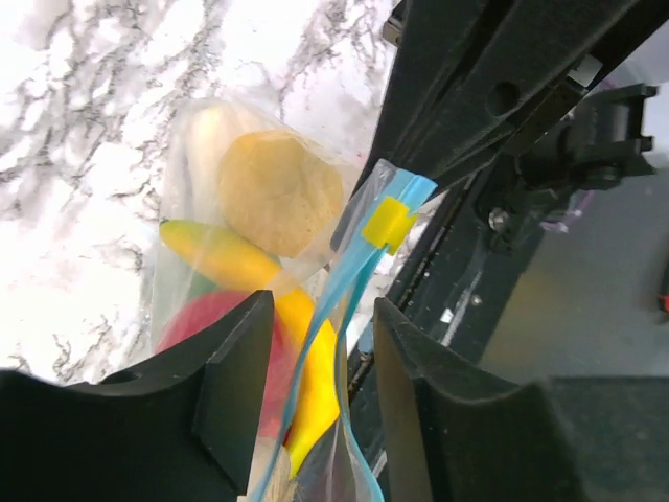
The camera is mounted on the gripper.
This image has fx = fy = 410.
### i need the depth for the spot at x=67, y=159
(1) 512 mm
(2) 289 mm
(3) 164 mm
2

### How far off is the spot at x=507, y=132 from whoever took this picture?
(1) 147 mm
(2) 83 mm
1

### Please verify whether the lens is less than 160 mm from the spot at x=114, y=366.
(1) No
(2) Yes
1

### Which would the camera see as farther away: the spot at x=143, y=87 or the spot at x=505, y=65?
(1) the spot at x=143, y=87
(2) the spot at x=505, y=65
1

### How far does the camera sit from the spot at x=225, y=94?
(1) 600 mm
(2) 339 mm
2

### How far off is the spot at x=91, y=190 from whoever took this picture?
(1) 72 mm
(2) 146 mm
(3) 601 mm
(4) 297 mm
4

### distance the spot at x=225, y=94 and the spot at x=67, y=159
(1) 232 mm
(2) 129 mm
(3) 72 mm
2

